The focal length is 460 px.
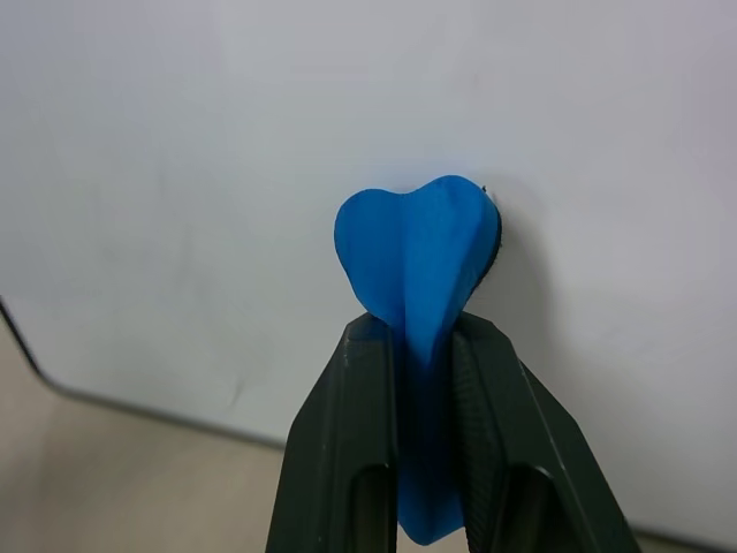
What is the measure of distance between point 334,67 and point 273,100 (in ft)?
0.054

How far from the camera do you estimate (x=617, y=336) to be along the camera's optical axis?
114mm

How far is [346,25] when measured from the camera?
0.091 metres

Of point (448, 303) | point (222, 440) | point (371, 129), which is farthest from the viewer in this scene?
point (222, 440)

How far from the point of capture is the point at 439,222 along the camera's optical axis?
0.279 ft

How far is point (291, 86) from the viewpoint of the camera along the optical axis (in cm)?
10.0

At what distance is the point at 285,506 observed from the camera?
0.186ft

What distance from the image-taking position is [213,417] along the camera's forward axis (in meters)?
0.180

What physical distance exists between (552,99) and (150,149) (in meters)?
0.096

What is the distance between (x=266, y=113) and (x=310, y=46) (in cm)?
1.8

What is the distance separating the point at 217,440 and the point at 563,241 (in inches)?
5.86

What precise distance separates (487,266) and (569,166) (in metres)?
0.029

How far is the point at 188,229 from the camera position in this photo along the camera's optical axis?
12.8 centimetres

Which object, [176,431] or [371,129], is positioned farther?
[176,431]

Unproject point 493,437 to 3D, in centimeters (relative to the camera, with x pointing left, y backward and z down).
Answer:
(-1.8, -6.2, 2.2)

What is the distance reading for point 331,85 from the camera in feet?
0.321

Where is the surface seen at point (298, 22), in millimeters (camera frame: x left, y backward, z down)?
(13, -92, -52)

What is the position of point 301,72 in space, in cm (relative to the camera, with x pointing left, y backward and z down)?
(1.3, -9.8, -4.4)

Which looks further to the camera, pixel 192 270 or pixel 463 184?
pixel 192 270

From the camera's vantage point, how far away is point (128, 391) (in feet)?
0.608

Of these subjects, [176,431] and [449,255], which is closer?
[449,255]

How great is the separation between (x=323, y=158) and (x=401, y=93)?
2.4cm

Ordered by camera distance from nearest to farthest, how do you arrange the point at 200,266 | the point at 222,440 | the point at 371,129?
1. the point at 371,129
2. the point at 200,266
3. the point at 222,440
